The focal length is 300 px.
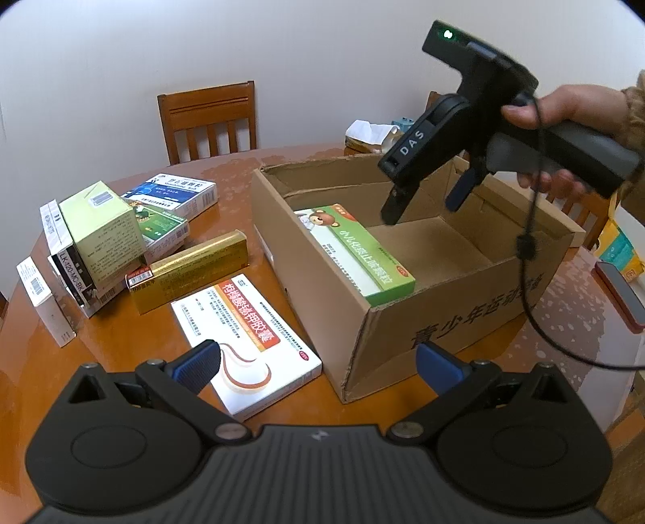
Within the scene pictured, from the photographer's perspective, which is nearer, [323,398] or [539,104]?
[539,104]

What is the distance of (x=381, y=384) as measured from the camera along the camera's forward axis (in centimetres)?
22.0

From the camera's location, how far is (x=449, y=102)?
0.164 meters

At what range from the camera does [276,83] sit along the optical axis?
1.055 meters

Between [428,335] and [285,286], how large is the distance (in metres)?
0.129

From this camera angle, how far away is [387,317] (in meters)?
0.160

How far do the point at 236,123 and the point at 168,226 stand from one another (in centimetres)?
95.2

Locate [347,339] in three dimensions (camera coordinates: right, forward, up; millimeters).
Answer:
(16, 176, -41)

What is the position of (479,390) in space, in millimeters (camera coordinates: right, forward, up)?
(46, 74, -34)

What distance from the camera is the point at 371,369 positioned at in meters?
0.194

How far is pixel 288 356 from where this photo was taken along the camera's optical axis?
22.7 cm

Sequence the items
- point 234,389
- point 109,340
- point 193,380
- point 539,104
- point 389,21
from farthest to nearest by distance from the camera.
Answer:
point 389,21 → point 109,340 → point 234,389 → point 539,104 → point 193,380

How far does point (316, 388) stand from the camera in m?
0.228

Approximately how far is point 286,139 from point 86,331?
119.4cm

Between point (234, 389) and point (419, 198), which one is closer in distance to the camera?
point (234, 389)

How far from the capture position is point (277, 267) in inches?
11.01

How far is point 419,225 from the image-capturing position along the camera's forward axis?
0.432 m

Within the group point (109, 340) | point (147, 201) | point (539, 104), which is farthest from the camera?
point (147, 201)

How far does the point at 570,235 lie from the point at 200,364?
0.359 m

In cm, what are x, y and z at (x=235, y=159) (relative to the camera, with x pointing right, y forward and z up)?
(-19.1, 61.9, 24.9)

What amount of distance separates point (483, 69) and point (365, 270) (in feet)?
0.635

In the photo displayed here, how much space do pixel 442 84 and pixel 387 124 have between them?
0.385 metres

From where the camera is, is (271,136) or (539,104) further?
(271,136)
